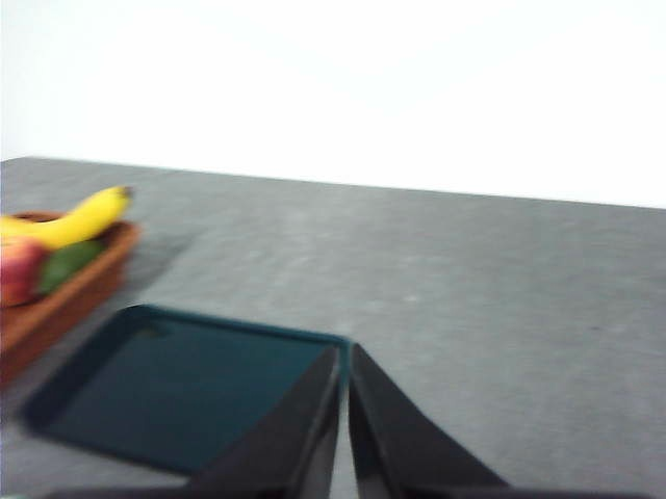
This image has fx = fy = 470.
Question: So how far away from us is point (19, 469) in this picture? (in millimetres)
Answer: I'd estimate 365 mm.

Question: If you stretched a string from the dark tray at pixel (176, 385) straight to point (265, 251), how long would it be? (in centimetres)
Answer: 23.2 cm

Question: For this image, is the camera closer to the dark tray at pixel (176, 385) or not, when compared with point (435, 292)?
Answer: Yes.

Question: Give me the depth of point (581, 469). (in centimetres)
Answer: Looks like 35.2 cm.

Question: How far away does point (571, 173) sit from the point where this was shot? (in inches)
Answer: That's 27.0 in.

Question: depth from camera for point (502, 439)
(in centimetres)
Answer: Around 37.7 cm.

